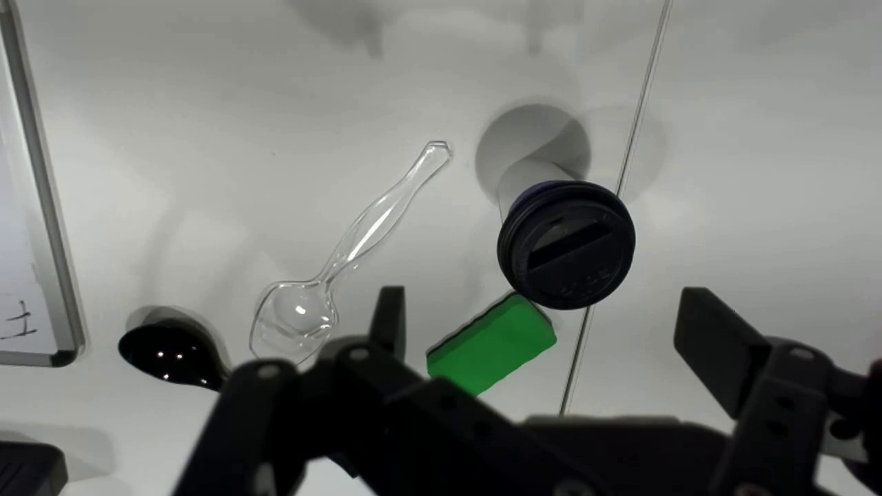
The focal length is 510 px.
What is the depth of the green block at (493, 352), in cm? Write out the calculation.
Real size ~ 5.8 cm
Edge pixels: (471, 321), (509, 374)
Apparent size = sqrt((509 - 471)**2 + (374 - 321)**2) = 65 px
Distance = focal length * real size / apparent size = 510 * 5.8 / 65 = 45.5 cm
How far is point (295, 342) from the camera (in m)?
0.419
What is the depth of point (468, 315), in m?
0.425
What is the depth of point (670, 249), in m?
0.412
